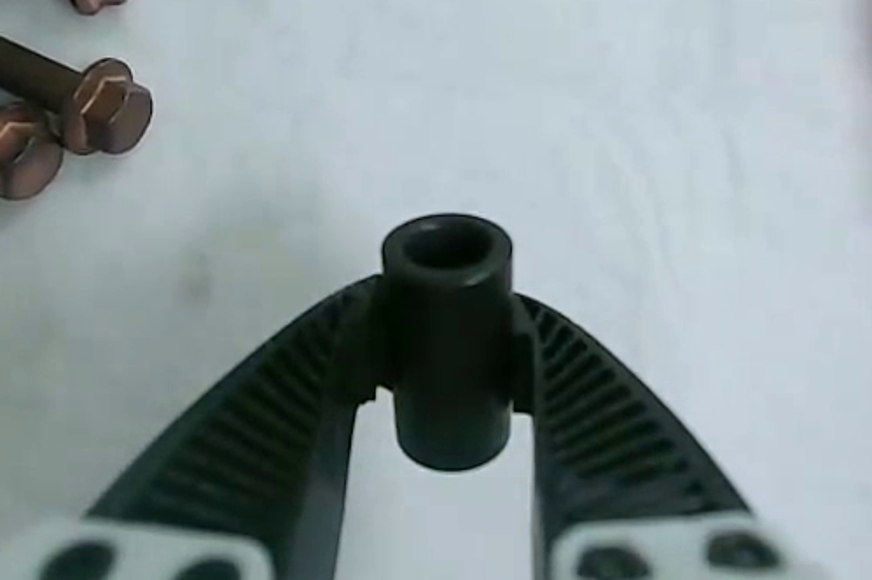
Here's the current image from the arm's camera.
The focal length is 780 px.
**Question:** In the real world, how wide is the black sleeve?
**Answer:** Around 2.1 centimetres.

**Question:** how big is the black sleeve lengthwise
**Answer:** Around 4.2 centimetres.

